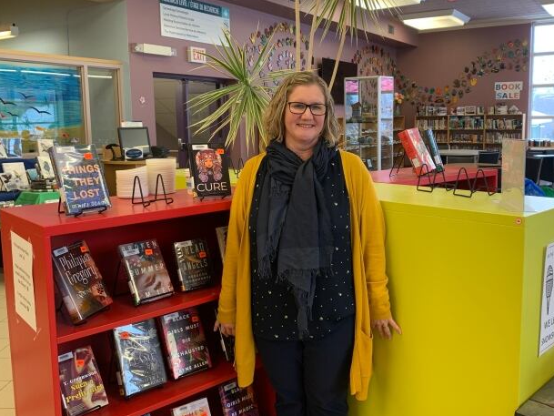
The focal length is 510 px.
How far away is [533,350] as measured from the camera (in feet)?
5.01

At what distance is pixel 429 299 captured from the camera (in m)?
1.70

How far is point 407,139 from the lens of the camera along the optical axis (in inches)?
93.0

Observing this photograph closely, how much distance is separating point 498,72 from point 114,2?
898cm

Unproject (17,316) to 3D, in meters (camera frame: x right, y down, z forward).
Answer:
(-0.90, 0.38, 1.85)

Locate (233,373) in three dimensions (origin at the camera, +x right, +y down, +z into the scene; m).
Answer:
(-0.17, 0.66, 2.06)

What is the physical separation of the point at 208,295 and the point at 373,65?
10.7 m

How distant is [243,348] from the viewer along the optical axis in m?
1.86

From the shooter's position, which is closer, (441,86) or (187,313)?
(187,313)

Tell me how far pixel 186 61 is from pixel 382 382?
6166 millimetres

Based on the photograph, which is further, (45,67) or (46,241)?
(45,67)

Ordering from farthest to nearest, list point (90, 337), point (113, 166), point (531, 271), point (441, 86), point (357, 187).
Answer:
point (441, 86) → point (113, 166) → point (90, 337) → point (357, 187) → point (531, 271)

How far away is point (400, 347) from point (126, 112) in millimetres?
5673

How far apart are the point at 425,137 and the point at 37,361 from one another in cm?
219

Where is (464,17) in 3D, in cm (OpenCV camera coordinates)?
(368, -374, 971)

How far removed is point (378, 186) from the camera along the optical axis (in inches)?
87.4

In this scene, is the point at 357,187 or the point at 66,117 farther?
the point at 66,117

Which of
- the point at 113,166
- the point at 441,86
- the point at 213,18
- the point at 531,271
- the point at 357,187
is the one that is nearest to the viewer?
the point at 531,271

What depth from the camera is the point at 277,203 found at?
5.53ft

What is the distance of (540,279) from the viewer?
153cm

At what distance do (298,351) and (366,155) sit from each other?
25.1 ft

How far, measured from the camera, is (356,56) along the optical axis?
1094cm

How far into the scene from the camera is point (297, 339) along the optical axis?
1744 mm
